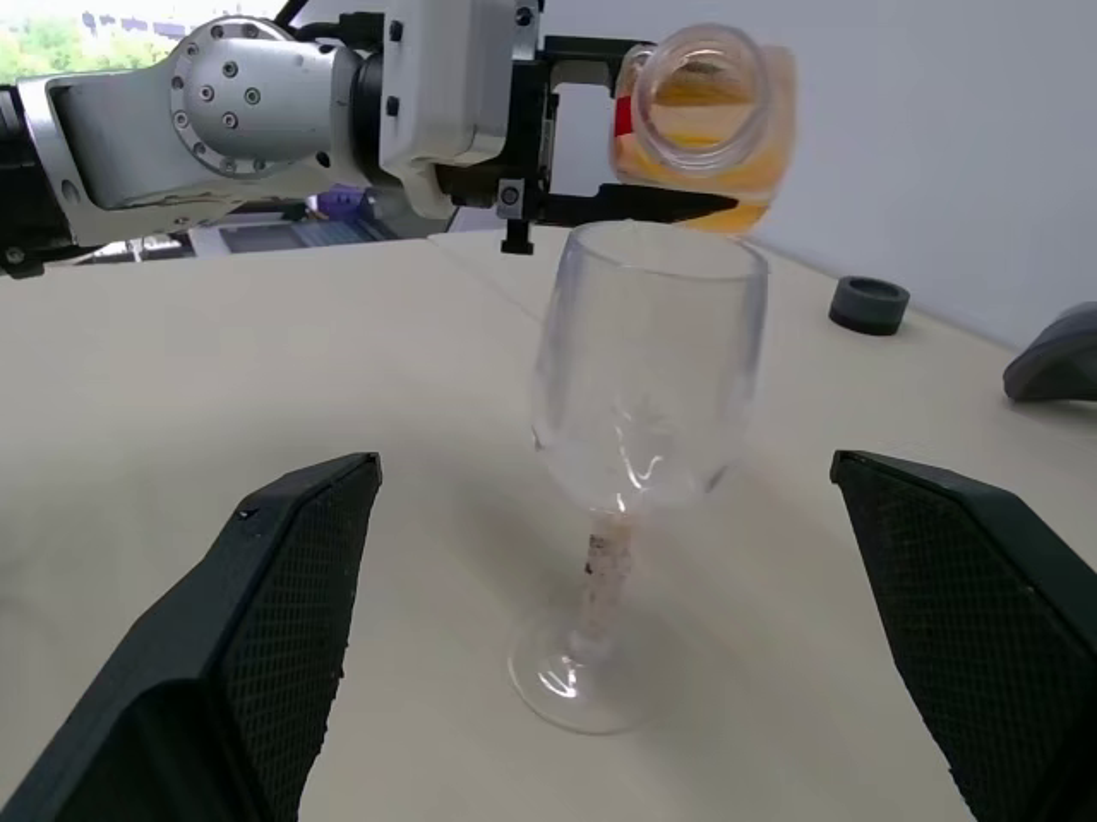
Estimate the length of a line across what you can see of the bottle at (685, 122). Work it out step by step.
True span ≈ 5.7 cm
Edge pixels: (616, 111), (793, 140)
Span in pixels = sqrt((793 - 616)^2 + (140 - 111)^2) = 179 px
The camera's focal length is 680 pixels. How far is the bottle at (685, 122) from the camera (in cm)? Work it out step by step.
Depth = focal length * true span / span in pixels = 680 * 5.7 / 179 = 21.7 cm
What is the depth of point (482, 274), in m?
0.654
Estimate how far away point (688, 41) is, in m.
0.195
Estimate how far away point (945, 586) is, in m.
0.076
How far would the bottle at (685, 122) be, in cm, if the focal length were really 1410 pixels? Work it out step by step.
Depth = focal length * true span / span in pixels = 1410 * 5.7 / 179 = 44.9 cm
